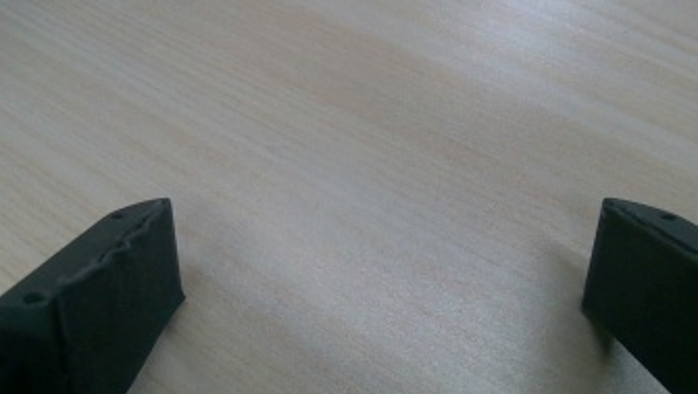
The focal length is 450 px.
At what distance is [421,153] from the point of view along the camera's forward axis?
0.12 metres

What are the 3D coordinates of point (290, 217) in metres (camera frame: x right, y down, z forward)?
(-0.014, 0.005, 0.110)

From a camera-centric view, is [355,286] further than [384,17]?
No

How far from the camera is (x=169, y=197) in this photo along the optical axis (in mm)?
112

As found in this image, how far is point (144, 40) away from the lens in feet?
0.44

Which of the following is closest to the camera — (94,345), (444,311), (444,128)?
(94,345)

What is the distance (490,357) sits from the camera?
0.320 feet

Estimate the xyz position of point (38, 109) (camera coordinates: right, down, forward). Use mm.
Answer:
(-86, -24, 122)

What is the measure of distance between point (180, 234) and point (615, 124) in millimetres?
117

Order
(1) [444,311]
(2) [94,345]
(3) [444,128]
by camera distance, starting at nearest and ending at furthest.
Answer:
(2) [94,345] → (1) [444,311] → (3) [444,128]

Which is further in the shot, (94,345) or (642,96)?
(642,96)

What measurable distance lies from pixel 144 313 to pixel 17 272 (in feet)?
0.17

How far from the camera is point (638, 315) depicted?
0.07m

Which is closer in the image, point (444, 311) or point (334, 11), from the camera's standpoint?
point (444, 311)

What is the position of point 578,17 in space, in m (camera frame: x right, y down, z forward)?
(0.071, -0.056, 0.139)

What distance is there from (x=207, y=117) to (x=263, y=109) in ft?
0.05

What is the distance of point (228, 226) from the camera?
0.11 meters

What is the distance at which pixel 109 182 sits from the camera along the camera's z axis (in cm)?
11.3

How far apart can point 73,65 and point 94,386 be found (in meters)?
0.10

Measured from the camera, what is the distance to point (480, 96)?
126mm

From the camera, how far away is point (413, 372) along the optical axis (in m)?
0.10

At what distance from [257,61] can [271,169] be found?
0.120 feet
